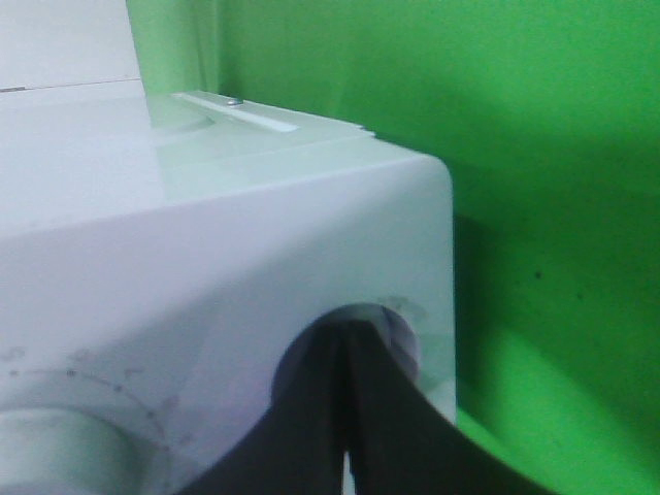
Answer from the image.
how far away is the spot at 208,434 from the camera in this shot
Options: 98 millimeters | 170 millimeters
98 millimeters
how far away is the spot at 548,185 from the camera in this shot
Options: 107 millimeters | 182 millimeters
107 millimeters
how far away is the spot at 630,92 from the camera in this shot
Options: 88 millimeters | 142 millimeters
88 millimeters
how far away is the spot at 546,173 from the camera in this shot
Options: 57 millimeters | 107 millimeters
107 millimeters
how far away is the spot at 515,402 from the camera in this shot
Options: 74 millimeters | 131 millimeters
131 millimeters
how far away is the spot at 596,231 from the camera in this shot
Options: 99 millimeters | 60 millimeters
99 millimeters
